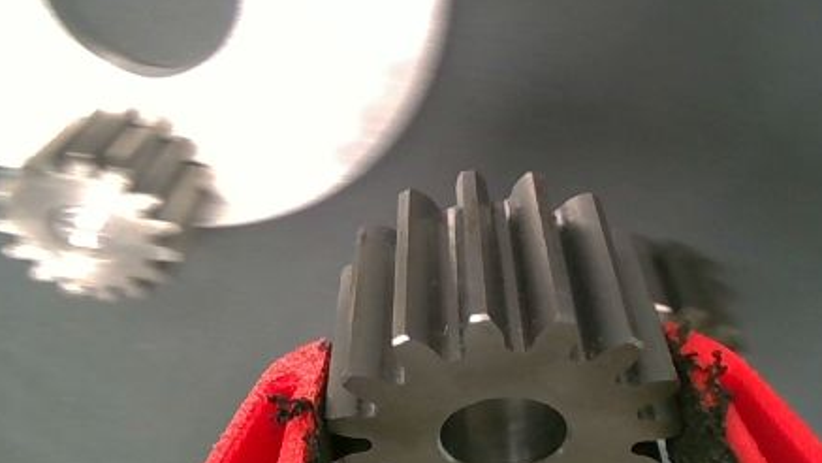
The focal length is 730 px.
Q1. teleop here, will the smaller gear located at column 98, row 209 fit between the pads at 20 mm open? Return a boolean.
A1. false

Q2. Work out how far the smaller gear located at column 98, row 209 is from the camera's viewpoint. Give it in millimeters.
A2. 164 mm

